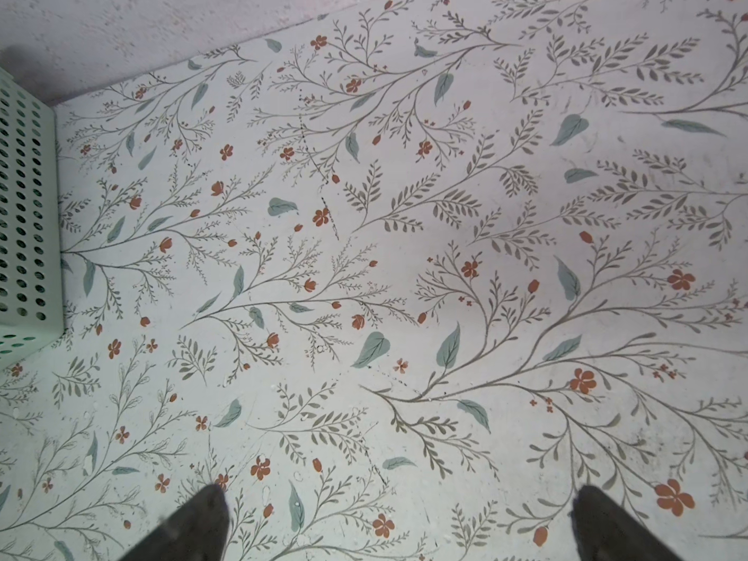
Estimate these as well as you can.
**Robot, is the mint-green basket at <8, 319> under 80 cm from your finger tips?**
Yes.

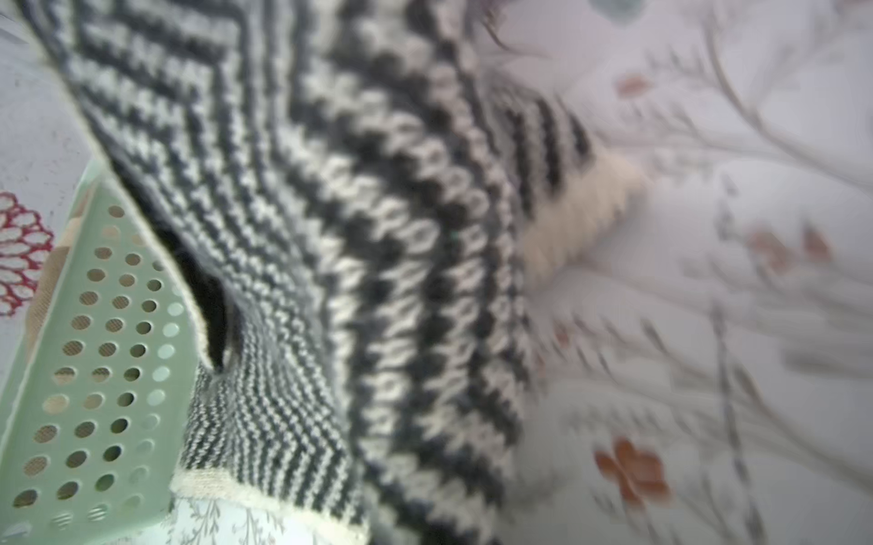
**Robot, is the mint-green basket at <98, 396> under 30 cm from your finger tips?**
Yes.

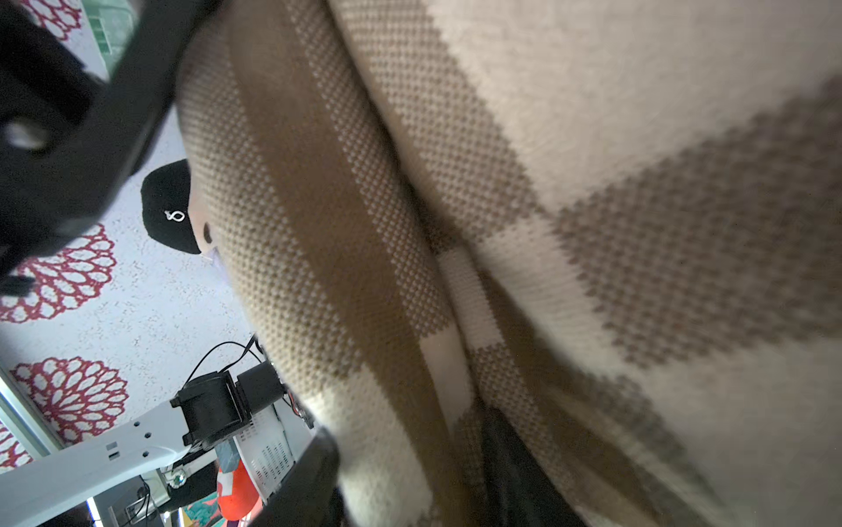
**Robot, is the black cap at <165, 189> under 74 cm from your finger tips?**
Yes.

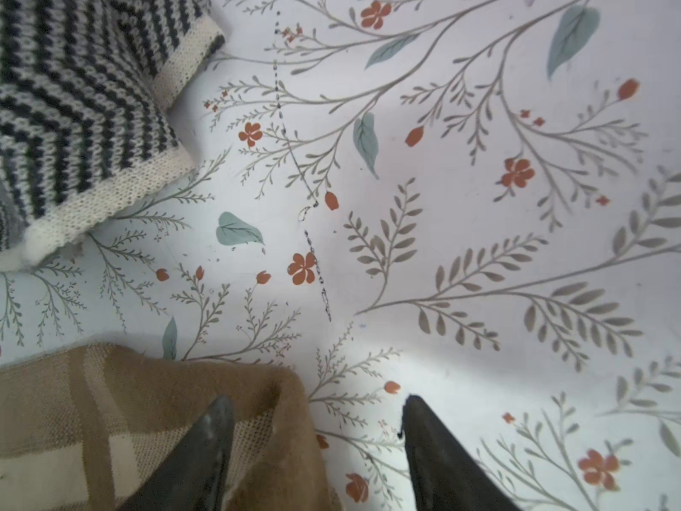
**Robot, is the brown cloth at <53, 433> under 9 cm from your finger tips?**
No.

